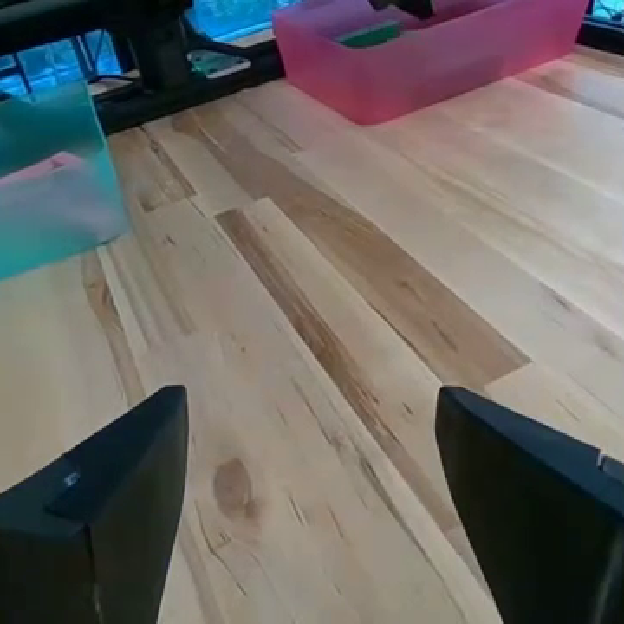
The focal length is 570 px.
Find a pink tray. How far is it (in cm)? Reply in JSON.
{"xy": [487, 37], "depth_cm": 47.7}
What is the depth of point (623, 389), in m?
0.249
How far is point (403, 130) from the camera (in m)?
0.469
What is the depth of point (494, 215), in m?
0.361
